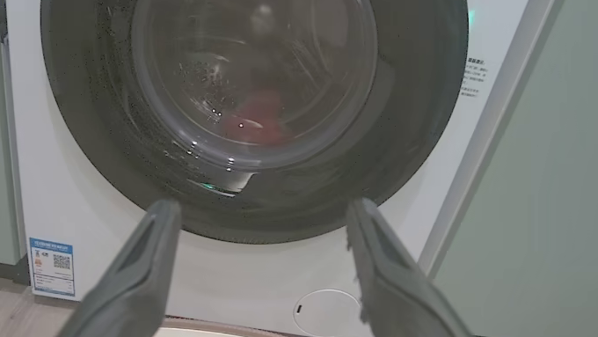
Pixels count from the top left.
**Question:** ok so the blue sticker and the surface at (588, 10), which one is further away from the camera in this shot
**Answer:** The blue sticker is the more distant one.

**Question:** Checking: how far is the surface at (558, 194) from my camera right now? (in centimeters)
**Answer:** I'd estimate 63.8 cm.

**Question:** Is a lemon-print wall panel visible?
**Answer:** Nope.

